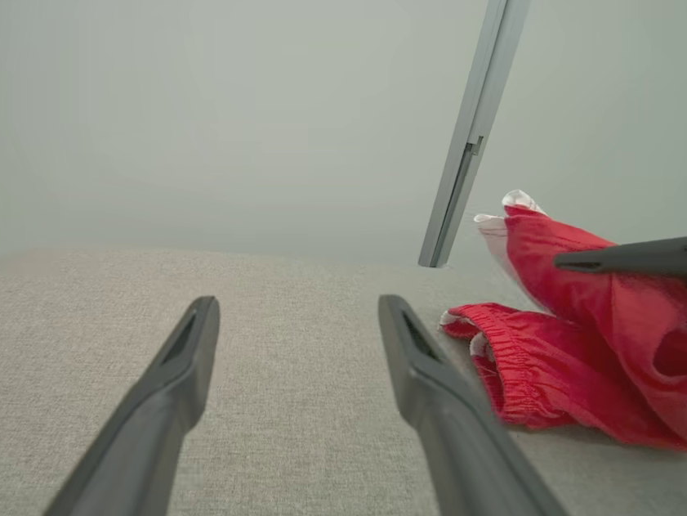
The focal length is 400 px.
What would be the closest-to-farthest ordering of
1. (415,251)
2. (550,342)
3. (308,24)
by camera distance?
(550,342) → (308,24) → (415,251)

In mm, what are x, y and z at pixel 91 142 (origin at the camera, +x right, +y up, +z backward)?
(-430, 197, -646)

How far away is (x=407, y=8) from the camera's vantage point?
634 mm

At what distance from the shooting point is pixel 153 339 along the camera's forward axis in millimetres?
301

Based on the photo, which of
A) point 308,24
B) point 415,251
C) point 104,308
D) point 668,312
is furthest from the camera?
point 415,251

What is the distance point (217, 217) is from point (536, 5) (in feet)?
2.136

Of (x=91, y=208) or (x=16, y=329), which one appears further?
(x=91, y=208)

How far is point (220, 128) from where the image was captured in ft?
2.199

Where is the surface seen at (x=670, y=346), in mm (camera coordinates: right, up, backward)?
(201, -54, -261)

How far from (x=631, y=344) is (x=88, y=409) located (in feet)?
1.072

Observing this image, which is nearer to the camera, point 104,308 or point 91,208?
point 104,308

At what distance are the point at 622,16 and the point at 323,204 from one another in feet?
1.960

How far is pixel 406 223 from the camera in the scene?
80.6 cm

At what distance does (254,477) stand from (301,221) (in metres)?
0.584

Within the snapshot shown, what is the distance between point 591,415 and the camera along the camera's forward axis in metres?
0.264

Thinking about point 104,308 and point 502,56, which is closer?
point 104,308

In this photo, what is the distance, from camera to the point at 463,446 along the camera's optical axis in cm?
6.7

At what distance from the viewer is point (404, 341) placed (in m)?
0.089

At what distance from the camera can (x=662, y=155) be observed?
0.818m

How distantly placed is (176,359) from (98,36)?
703 millimetres

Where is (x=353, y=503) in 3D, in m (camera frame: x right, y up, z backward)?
(0.005, -0.130, -0.216)

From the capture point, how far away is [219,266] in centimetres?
43.3

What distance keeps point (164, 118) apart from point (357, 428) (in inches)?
23.75
